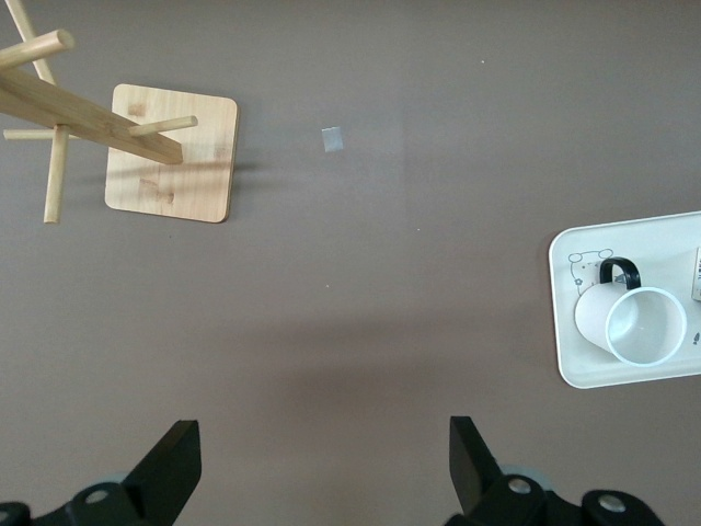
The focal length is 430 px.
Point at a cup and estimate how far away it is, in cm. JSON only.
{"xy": [636, 322], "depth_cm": 56.2}
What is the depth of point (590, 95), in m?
0.544
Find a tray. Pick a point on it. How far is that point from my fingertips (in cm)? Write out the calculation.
Where the fingertips would meet: at (327, 428), depth ≈ 16.4 cm
Tray: at (661, 246), depth ≈ 56.0 cm
Ahead = object depth − fingertip depth = 56.0 − 16.4 = 39.6 cm
Right of the fingertips ≈ 42.0 cm
Down from the fingertips ≈ -9.1 cm
Distance = √(ahead² + right² + down²) = √(39.6² + 42.0² + (-9.1)²) = 58.4 cm
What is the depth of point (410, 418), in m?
0.583
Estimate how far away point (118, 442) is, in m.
0.590
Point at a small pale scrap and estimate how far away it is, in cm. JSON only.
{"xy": [332, 134], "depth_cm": 55.1}
